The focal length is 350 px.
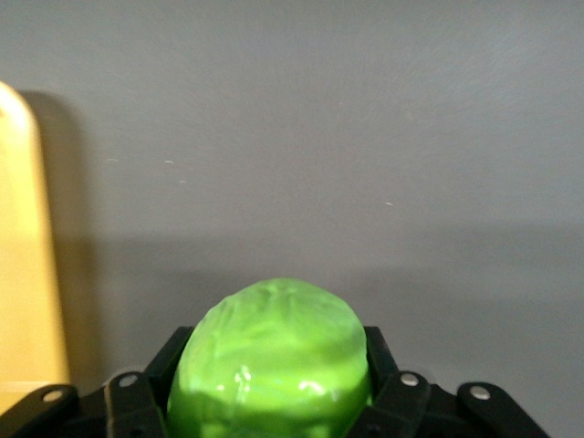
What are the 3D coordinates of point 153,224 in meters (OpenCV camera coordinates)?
(-0.107, 0.003, 0.269)

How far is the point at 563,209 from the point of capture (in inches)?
10.41

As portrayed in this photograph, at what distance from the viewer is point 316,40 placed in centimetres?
24.8

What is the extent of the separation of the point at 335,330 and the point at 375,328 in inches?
1.40

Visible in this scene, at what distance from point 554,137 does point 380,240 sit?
0.483 ft

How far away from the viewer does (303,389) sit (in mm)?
104

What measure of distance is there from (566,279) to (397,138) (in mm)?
174

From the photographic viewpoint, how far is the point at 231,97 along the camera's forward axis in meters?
0.254

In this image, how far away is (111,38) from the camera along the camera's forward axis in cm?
24.9

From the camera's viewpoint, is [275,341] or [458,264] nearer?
[275,341]

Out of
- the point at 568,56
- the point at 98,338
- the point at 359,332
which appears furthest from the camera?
the point at 98,338

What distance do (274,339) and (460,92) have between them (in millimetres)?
229

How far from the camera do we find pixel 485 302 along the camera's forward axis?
27.6 centimetres

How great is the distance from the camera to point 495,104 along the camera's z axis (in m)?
0.253

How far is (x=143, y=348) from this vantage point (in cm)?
28.4

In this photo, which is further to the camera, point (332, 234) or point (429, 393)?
point (332, 234)

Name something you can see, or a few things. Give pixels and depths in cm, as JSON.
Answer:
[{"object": "apple", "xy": [272, 360], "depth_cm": 10.8}]

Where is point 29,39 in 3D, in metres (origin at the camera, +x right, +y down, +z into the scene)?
(-0.188, -0.128, 0.249)
